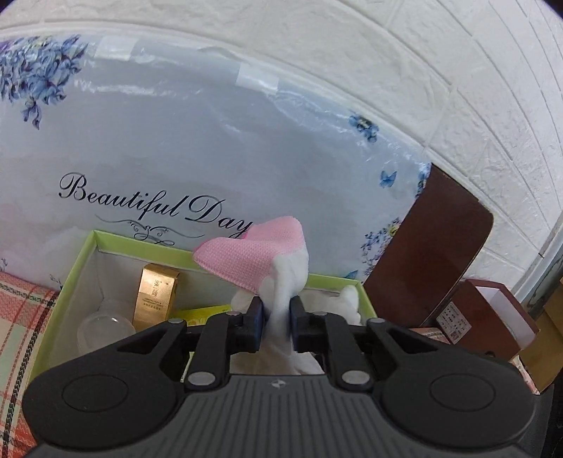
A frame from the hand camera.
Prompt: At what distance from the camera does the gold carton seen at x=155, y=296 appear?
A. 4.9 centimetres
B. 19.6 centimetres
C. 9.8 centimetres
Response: B.

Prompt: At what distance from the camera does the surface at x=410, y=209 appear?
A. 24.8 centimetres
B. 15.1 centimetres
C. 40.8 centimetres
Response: A.

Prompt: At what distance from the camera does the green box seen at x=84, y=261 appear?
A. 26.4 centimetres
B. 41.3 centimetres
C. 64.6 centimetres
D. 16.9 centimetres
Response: D.

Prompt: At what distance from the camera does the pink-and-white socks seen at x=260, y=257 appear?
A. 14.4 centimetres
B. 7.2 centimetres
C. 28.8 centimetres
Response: A.

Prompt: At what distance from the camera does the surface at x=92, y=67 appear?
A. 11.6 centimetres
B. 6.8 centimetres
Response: A.

